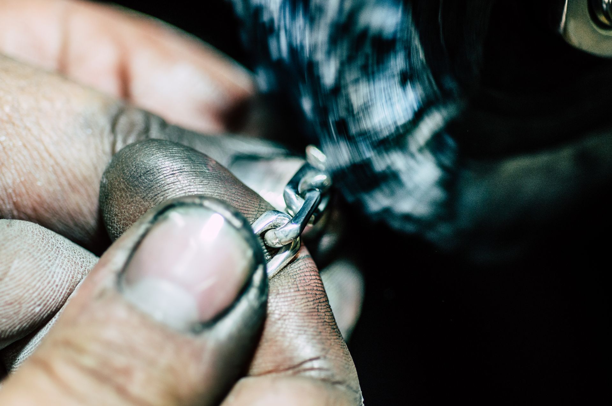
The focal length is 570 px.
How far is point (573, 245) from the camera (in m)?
0.100
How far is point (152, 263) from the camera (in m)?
0.058
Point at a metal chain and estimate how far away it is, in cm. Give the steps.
Pixel: (298, 206)
Edge pixels: (267, 274), (324, 155)
Span in pixels = √((324 − 267)² + (274 − 155)²) = 132 px
Real span ≈ 1.7 cm
Depth = focal length × real span / span in pixels = 570 × 1.7 / 132 = 7.3 cm
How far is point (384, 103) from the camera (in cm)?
9.0
